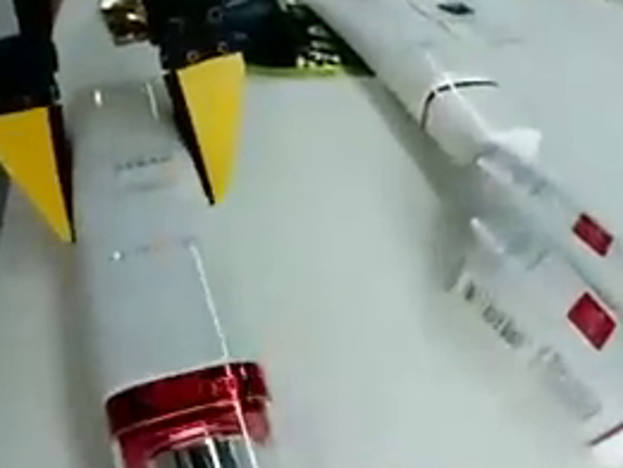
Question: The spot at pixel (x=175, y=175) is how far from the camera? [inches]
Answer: approx. 5.6 in

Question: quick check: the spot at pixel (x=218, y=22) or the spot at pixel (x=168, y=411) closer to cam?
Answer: the spot at pixel (x=168, y=411)

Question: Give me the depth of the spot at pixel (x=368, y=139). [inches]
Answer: approx. 8.6 in

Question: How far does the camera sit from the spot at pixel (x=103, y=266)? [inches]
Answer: approx. 4.8 in

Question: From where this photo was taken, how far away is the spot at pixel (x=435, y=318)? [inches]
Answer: approx. 6.4 in

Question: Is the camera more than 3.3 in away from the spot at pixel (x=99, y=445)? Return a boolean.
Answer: true

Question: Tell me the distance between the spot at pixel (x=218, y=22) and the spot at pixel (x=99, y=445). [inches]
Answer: approx. 5.0 in

